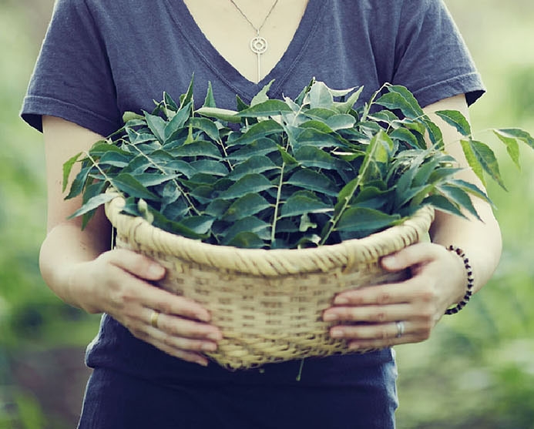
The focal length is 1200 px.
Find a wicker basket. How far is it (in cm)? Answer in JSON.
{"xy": [267, 285], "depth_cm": 103.1}
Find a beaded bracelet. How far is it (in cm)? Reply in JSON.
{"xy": [468, 281], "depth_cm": 116.1}
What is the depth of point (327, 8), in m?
1.29
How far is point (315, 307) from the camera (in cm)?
105.2
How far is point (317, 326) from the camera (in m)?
1.06
